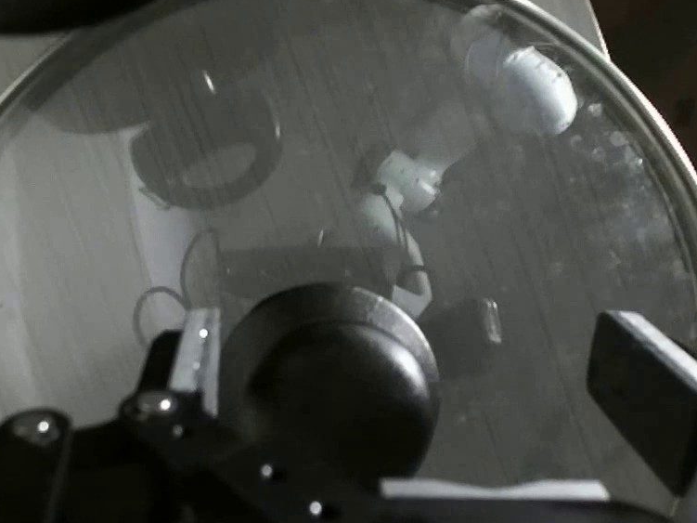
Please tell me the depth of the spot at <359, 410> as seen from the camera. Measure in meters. 0.17 meters.
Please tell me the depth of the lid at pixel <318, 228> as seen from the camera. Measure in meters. 0.21 meters.
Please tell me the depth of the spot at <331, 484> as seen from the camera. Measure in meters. 0.09 meters.
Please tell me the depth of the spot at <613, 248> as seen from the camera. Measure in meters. 0.22 meters.
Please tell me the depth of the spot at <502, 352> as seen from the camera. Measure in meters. 0.22 meters.
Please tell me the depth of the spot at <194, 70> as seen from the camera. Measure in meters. 0.21 meters.
